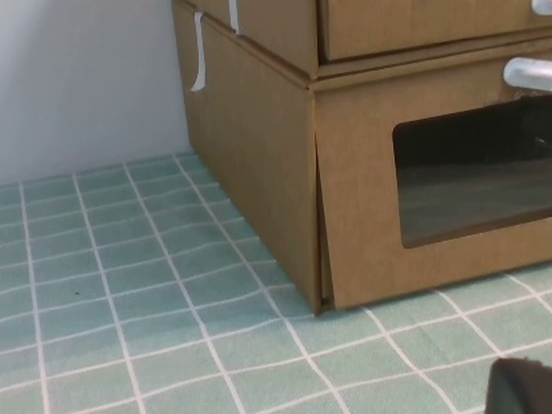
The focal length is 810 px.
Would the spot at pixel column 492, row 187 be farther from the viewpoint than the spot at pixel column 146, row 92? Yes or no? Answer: no
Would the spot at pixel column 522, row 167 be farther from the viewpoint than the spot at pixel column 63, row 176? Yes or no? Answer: no
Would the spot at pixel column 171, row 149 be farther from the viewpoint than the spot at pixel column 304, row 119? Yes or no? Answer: yes
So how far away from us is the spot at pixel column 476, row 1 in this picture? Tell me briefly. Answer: The camera is 40.9 cm from the spot at pixel column 476, row 1.
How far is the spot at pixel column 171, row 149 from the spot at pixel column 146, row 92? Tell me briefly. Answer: roughly 5.5 cm
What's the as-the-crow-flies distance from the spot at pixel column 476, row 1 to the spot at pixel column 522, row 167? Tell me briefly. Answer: 10.1 cm or so.
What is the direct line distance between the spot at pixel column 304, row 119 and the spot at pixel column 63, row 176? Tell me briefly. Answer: They're about 32.9 cm apart.
